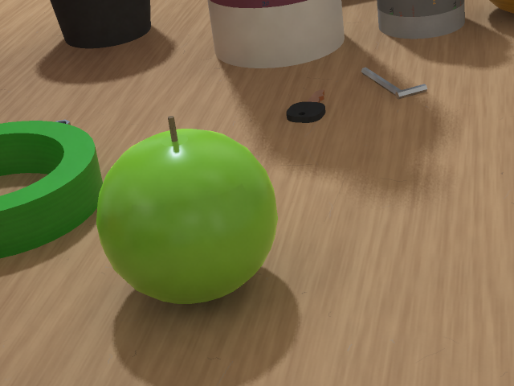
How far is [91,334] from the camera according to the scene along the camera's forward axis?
1.357 feet

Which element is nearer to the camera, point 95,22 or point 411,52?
point 411,52

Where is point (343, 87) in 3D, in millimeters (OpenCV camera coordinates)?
(52, -63, 611)

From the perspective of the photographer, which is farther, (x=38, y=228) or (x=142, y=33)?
(x=142, y=33)

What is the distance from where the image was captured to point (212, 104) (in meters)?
0.610

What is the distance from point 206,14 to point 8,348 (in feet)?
1.344

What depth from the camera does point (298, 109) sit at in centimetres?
58.0

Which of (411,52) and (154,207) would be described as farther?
(411,52)

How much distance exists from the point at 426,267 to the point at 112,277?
5.38 inches

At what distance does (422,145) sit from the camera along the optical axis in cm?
53.0

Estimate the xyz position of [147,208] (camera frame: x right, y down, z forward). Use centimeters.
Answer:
(-4.1, 0.6, 38.6)

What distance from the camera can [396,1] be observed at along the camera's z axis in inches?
26.09

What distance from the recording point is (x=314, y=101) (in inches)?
23.17

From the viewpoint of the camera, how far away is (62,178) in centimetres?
48.9

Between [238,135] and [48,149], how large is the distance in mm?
104

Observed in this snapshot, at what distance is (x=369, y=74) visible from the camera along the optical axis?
24.20 inches

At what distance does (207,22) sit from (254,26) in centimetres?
11.6
